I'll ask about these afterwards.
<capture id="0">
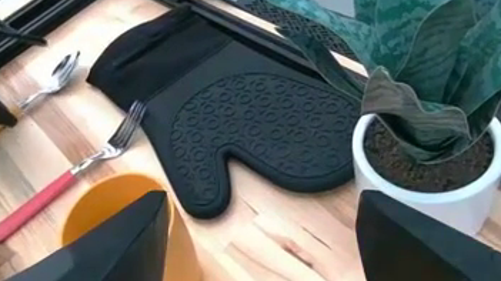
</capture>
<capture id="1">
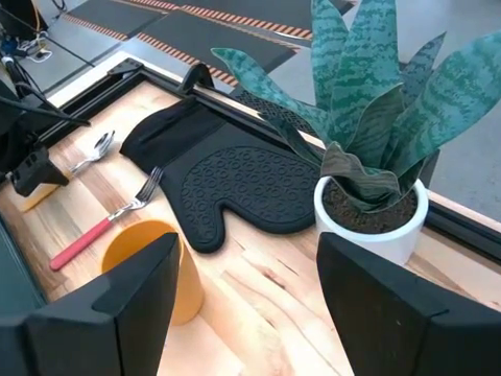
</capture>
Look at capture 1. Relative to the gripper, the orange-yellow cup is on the left.
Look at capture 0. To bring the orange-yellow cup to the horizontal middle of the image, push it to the right.
